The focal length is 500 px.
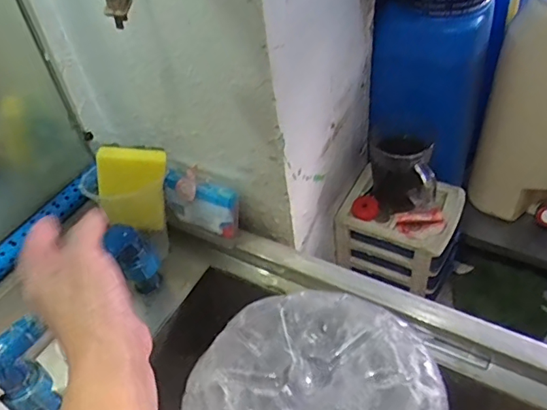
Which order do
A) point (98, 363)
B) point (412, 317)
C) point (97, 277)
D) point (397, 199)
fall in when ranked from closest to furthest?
point (98, 363)
point (97, 277)
point (412, 317)
point (397, 199)

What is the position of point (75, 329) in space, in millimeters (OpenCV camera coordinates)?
(-115, 73, 300)

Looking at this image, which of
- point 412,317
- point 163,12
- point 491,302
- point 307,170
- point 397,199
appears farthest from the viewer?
point 491,302

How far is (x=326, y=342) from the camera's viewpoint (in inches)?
14.49

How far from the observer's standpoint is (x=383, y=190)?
0.72 meters

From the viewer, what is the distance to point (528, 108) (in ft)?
3.12

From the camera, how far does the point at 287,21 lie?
447 mm

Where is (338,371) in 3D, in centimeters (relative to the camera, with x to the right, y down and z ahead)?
(4.7, 11.9, 35.5)

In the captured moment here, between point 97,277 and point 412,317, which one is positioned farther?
point 412,317

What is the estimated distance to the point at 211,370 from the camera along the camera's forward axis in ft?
1.17

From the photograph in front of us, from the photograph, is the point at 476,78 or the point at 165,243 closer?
the point at 165,243

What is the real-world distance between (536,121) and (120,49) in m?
0.80

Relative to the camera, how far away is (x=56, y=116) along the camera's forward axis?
584 mm

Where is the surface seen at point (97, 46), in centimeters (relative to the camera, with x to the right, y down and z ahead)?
(-18.8, -17.0, 54.9)

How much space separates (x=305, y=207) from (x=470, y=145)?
15.09 inches

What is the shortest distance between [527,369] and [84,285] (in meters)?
0.41

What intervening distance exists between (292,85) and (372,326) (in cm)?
25.1

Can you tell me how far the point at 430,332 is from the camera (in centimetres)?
51.3

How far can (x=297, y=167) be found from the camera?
0.56 metres

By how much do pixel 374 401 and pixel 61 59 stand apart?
487 mm

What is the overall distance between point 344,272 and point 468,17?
369mm

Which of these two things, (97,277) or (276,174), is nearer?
(97,277)

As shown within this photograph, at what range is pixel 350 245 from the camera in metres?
0.78
